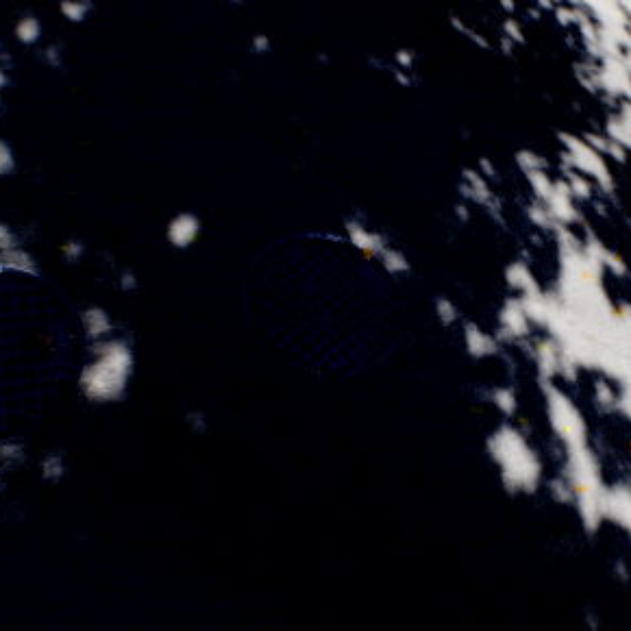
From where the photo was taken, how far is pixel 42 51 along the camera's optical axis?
18.2 feet

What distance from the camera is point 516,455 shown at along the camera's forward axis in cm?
469

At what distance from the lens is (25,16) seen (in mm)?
5676

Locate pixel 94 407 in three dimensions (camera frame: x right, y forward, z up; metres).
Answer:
(-1.24, 4.31, -0.54)

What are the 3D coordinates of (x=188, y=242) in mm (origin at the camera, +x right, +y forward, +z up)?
(-828, 4992, 495)

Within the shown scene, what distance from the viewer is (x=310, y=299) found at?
497 cm

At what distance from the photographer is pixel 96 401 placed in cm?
433

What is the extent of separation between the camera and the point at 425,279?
527 cm

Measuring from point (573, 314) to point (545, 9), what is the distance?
391 centimetres

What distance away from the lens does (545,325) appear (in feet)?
17.4

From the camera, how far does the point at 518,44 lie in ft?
22.9

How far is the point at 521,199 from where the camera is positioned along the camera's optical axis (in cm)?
592

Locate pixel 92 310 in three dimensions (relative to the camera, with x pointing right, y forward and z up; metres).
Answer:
(-1.34, 4.61, 0.03)
